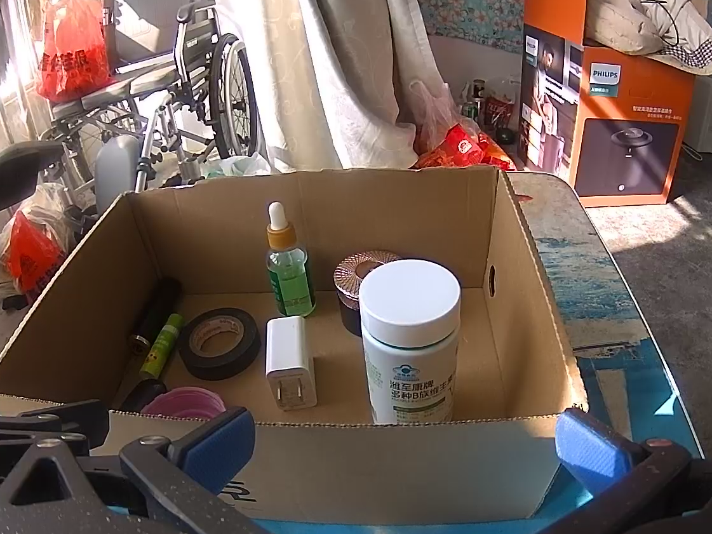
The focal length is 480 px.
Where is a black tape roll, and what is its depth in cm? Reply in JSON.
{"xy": [204, 364], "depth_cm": 33.6}
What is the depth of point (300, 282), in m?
0.372
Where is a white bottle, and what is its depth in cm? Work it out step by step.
Location: (409, 301)
Edge pixels: (363, 341), (457, 341)
Span in the image = 457 - 363 = 94 px
True span ≈ 4.9 cm
Distance = focal length · true span / span in the image = 480 · 4.9 / 94 = 25.0 cm
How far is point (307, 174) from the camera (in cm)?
34.5
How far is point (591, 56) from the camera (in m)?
1.105
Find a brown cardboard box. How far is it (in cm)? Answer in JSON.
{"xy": [328, 467], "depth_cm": 20.1}
